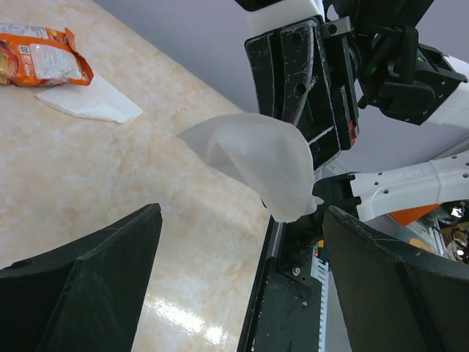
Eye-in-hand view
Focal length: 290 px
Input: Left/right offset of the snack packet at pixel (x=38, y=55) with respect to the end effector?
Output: Probably 30.1 cm to the left.
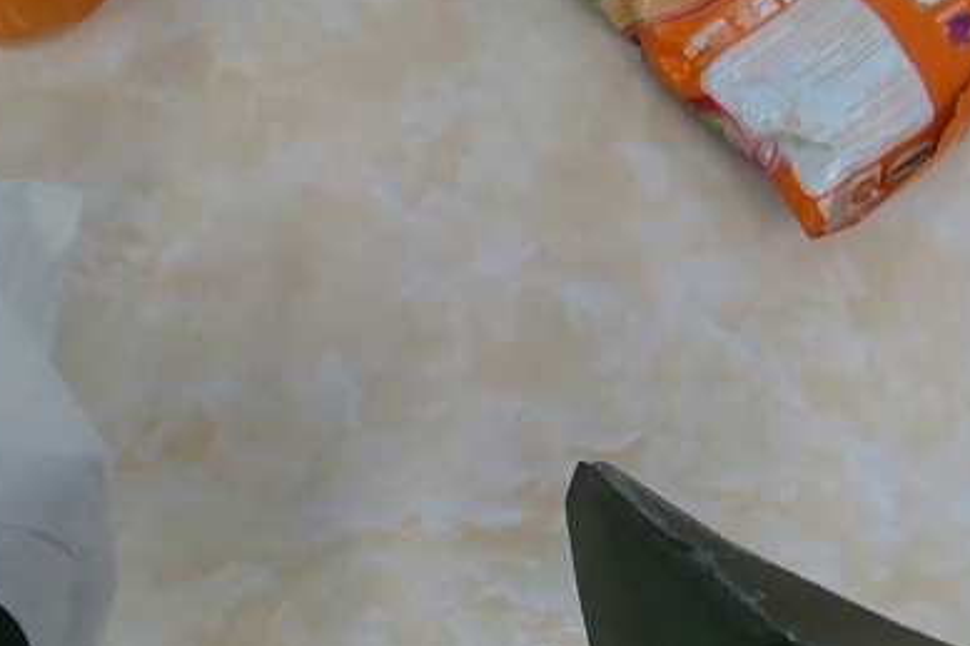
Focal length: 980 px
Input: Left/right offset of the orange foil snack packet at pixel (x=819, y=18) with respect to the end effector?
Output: Probably 16.0 cm to the right.
